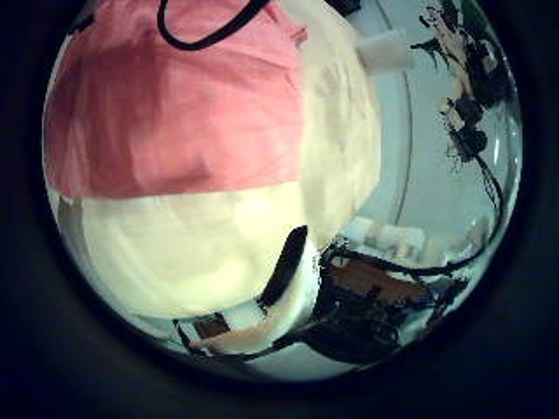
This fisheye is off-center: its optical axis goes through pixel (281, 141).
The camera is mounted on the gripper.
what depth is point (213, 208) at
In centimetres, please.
~14.0 cm.
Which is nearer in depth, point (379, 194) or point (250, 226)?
Point (250, 226).
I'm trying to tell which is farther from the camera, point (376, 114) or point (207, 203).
Point (376, 114).
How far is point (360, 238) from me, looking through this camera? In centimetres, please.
~33.9 cm.
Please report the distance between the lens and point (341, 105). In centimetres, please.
~31.1 cm.
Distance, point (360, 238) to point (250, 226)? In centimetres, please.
~41.1 cm.
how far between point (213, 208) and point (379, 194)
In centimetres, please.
~139.2 cm.
